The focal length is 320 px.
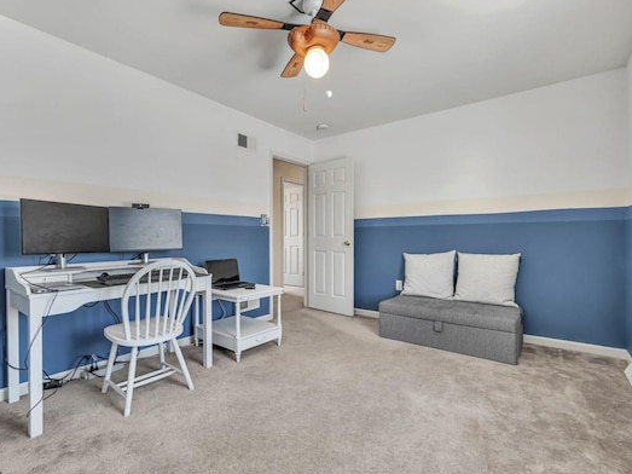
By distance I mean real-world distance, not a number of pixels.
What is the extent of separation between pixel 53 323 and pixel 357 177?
3722mm

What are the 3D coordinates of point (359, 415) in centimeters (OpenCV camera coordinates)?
(27, 110, 196)

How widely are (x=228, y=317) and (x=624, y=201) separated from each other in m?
3.93

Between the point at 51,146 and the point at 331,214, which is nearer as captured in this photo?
the point at 51,146

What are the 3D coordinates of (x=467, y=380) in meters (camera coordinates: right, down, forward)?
(1.15, 1.10, 2.46)

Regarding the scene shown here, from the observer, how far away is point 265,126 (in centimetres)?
408

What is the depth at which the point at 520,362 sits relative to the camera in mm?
2818

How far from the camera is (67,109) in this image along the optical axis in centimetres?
239

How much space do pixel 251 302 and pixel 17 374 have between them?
6.94ft

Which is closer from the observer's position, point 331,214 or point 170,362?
point 170,362

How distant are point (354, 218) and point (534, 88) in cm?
240

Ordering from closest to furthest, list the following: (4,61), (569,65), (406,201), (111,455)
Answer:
1. (111,455)
2. (4,61)
3. (569,65)
4. (406,201)

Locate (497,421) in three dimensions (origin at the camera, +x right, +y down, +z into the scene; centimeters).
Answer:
(108, 110, 192)

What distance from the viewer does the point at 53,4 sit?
2.00 metres

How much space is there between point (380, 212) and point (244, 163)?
1.90m

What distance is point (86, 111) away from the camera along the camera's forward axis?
249cm

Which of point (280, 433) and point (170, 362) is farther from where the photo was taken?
point (170, 362)

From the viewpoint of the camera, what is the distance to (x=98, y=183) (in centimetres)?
257

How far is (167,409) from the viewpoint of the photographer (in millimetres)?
1977

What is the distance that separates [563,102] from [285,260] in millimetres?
5151

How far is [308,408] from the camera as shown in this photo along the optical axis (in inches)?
79.8

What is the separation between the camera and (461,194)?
375 cm

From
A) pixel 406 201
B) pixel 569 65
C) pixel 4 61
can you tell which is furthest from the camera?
pixel 406 201
